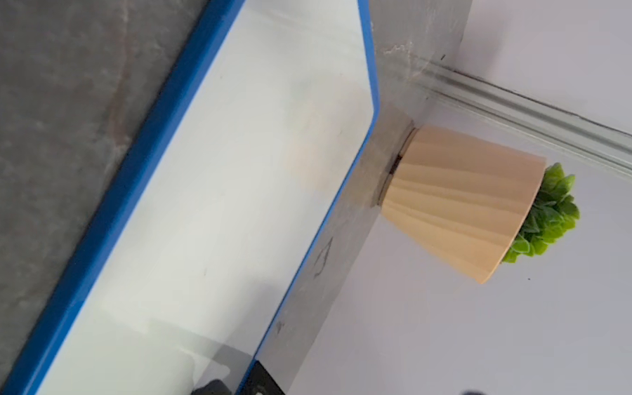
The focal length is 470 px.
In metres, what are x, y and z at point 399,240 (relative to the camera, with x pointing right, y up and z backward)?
(0.102, -0.050, -0.675)

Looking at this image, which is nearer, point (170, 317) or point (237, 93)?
point (237, 93)

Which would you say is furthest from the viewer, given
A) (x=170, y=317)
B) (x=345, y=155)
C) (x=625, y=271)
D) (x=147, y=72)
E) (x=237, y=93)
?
(x=625, y=271)

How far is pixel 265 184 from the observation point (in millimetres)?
182

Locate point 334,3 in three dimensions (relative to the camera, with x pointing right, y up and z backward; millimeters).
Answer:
(5, 62, -162)

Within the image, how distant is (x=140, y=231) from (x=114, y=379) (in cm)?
5.1

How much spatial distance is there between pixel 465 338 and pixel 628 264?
198 mm

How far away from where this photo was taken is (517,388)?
0.656 meters

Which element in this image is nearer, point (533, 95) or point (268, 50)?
point (268, 50)

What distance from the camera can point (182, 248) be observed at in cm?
13.9

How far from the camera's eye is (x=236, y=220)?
170 mm

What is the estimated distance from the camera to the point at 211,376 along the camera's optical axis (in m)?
0.229

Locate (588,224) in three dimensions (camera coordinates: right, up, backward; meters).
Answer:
(0.314, -0.026, -0.662)

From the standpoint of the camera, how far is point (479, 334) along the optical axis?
66.3 cm

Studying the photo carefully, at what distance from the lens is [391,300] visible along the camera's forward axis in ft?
2.203

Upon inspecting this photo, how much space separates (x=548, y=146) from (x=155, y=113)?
0.659 metres

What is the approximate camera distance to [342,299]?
2.221 ft

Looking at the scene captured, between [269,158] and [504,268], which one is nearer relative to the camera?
[269,158]

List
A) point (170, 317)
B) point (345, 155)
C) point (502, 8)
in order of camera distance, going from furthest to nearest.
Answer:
1. point (502, 8)
2. point (345, 155)
3. point (170, 317)

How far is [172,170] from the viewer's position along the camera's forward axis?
0.112 m

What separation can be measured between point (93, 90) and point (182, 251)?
0.069 meters

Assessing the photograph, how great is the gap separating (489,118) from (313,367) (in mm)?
389

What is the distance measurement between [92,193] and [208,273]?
8.1cm
